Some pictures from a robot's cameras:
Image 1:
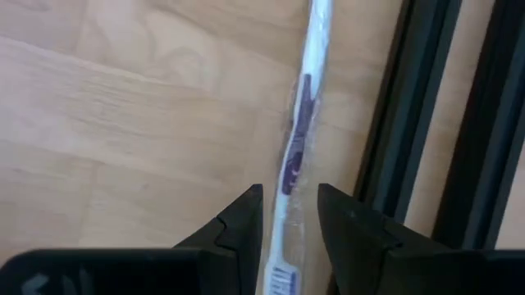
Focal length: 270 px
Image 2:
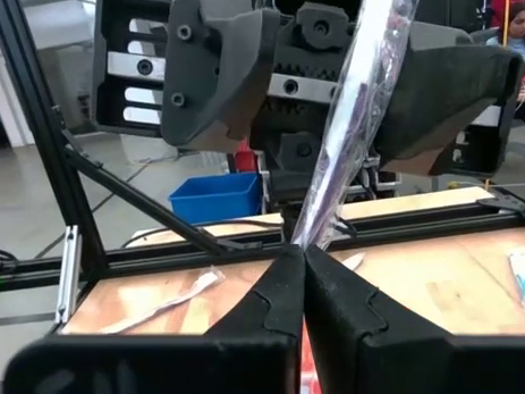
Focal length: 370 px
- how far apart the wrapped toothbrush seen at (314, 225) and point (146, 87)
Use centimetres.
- about 9.9 centimetres
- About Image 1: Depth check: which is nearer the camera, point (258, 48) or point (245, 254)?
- point (245, 254)
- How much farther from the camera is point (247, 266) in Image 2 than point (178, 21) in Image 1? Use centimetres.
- 47.0 centimetres
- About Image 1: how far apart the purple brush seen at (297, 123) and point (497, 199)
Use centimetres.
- about 11.1 centimetres
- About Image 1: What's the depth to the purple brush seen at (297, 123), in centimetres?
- about 13.8 centimetres
